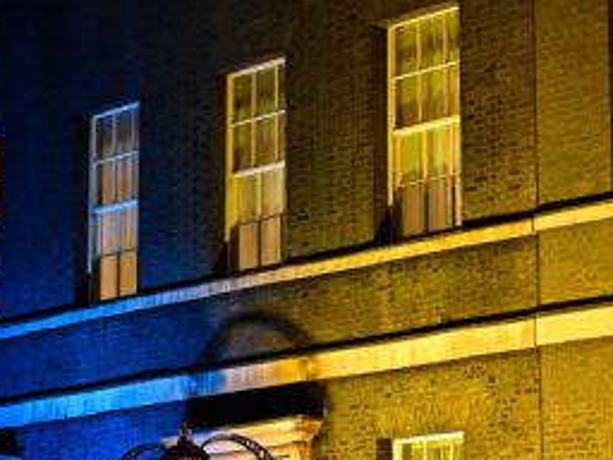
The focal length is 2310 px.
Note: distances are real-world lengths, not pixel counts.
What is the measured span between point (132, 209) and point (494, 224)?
5607 mm

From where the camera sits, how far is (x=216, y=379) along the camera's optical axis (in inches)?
915

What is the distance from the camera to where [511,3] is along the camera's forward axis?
20840mm

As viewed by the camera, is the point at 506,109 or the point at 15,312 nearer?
the point at 506,109

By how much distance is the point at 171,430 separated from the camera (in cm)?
2380

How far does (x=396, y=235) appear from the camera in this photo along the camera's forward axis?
21945mm

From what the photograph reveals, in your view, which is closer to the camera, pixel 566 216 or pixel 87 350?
pixel 566 216

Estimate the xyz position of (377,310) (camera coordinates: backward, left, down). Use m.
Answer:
(-21.80, -0.67, 0.76)

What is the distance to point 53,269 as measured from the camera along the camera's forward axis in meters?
25.7

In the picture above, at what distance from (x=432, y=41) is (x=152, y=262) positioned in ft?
14.2

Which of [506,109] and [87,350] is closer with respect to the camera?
[506,109]

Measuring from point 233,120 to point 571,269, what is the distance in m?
5.22

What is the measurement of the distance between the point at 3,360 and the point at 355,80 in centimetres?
622

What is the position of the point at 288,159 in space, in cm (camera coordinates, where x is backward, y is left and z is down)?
(-2294, 18, -70)

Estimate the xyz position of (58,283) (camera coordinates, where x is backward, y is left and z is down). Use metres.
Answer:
(-25.60, 2.75, 0.60)

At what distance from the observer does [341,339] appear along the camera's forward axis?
22.1m

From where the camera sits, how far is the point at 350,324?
22069 mm

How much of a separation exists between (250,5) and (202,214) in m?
2.19

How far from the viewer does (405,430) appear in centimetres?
2127

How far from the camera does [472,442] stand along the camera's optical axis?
67.6 ft

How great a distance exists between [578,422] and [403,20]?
15.0 ft
